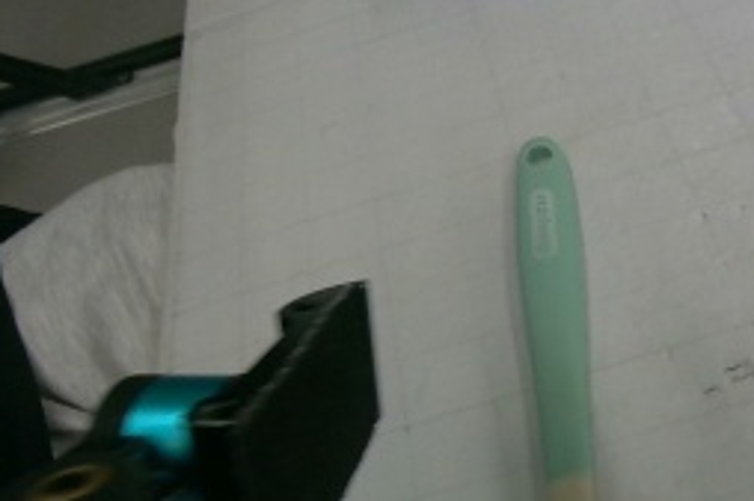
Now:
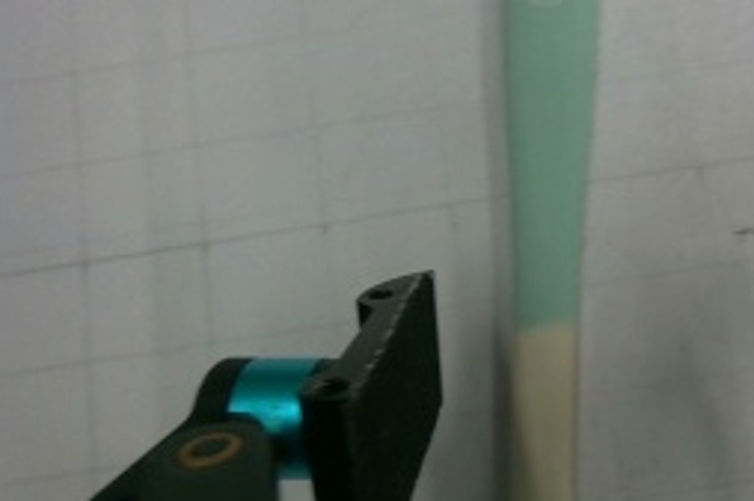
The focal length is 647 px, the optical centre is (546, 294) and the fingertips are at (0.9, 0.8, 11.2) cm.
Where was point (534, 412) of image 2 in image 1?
out of view
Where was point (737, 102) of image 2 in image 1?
[690, 300]
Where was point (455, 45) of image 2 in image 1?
[489, 293]
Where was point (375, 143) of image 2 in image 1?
[439, 365]
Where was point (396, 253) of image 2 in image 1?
[457, 439]
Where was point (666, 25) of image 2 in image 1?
[631, 257]
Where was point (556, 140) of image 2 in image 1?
[565, 345]
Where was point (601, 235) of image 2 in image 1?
[604, 408]
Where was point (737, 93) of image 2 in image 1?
[689, 294]
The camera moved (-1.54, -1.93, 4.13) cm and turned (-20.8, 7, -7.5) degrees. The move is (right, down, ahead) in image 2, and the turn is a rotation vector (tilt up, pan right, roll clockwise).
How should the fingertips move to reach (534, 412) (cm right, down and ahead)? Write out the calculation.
In image 1: out of view, so can't triangulate
Estimated depth ≈ 11.7 cm
Right of the camera = (x − centre x) × depth ÷ focal length = (534 − 546) × 11.7 ÷ 647 = -0.2 cm
Down from the camera = (y − centre y) × depth ÷ focal length = (412 − 294) × 11.7 ÷ 647 = 2.1 cm
From the fingertips = (right, down, depth) − fingertips = (-0.2, 2.1, 11.7) − (0.9, 0.8, 11.2) = (-1.1, 1.3, 0.5) cm
Would closing now pinch that exact spot? maybe
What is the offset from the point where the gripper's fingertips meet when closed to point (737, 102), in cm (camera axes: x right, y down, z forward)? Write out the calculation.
In image 1: (690, 300)
Lens distortion: small
Corrected for the turn = (690, 300) rotated by (20.8, -7, 7.5) degrees = (628, 73)
Disparity in x = 628 − 737 = -109 px
Pixels from centre = 628 − 546 = 82 px
Depth = (focal length × move right − pixels from centre × move ahead) ÷ disparity = (647 × (-1.54) − 82 × 4.13) ÷ (-109) = (-996.38 − 338.66) ÷ (-109) = -1335.04 ÷ (-109) = 12.2 cm
Right of the camera = (x − centre x) × depth ÷ focal length = (737 − 546) × 12.2 ÷ 647 = 3.6 cm
Down from the camera = (y − centre y) × depth ÷ focal length = (102 − 294) × 12.2 ÷ 647 = -3.6 cm
From the fingertips = (right, down, depth) − fingertips = (3.6, -3.6, 12.2) − (0.9, 0.8, 11.2) = (2.7, -4.4, 1.0) cm
Would closing now pinch that exact spot? no
